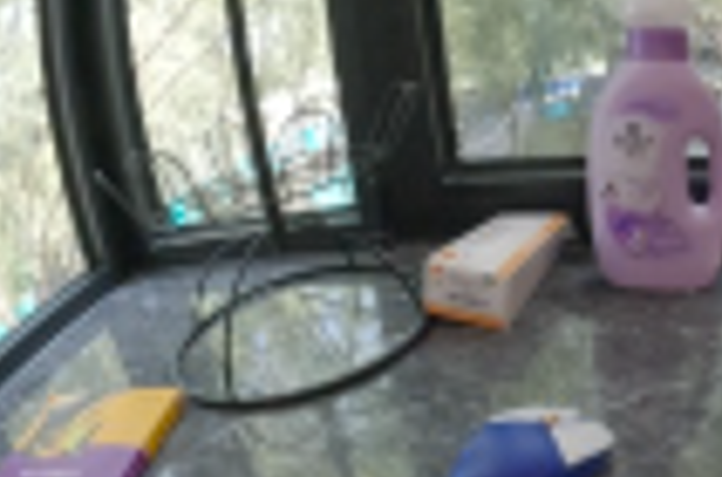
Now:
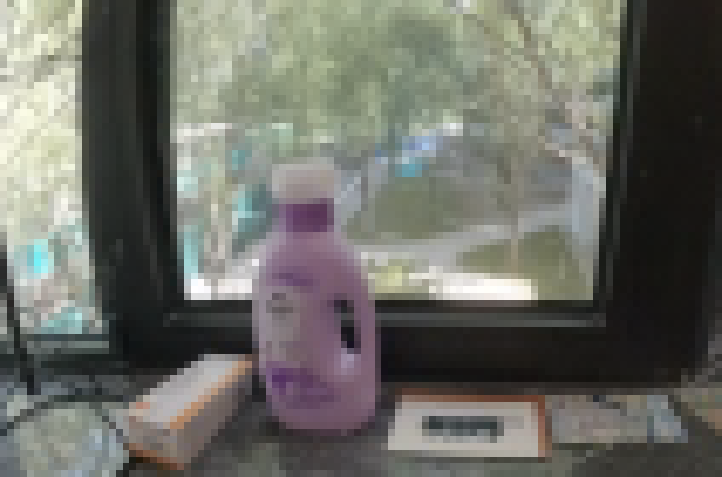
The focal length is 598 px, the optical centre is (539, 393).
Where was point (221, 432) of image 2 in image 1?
[536, 294]
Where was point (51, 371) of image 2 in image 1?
[273, 253]
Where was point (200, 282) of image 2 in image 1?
[478, 143]
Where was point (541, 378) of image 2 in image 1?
out of view
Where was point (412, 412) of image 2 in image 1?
out of view
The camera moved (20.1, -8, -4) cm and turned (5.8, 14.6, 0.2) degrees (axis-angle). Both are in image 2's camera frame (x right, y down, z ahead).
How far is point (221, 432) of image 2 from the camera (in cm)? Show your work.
Match in image 1: (536, 294)
Lens distortion: too large to triangulate
Estimated depth ≈ 57.9 cm
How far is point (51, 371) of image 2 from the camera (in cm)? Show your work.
Match in image 1: (273, 253)
Lens distortion: too large to triangulate
Estimated depth ≈ 64.4 cm
